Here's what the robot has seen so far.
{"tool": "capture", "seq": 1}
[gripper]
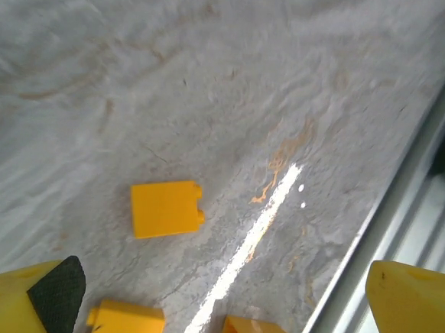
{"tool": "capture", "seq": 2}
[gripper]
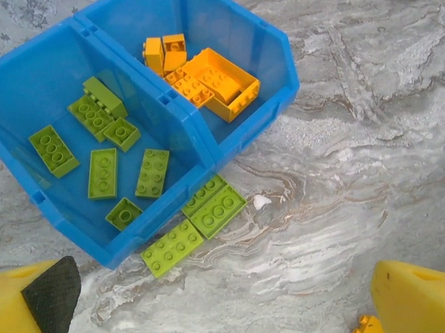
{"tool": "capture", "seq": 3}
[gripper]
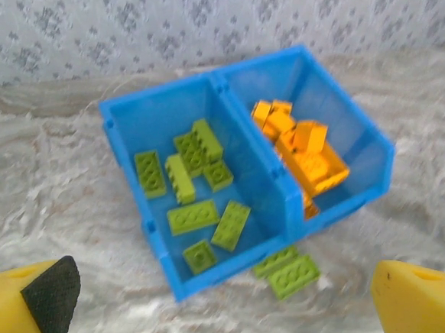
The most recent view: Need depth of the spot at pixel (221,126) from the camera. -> Close to 41.5 centimeters.
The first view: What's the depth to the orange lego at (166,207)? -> I'd say 17.9 centimeters.
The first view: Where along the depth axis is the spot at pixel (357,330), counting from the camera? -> I'd estimate 21.5 centimeters.
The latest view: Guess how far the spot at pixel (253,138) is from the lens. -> Maybe 35.3 centimeters.
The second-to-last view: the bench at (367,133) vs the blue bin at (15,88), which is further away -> The bench is further away.
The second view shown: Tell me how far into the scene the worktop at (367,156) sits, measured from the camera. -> Approximately 39.9 centimeters.
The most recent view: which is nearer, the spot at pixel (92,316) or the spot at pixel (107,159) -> The spot at pixel (92,316) is nearer the lens.
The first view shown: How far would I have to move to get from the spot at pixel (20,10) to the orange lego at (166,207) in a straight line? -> Just about 14.9 centimeters.
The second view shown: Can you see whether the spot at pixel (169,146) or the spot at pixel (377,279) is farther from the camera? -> That's the spot at pixel (169,146).
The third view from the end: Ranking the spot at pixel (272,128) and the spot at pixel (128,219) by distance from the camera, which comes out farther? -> The spot at pixel (272,128) is farther.
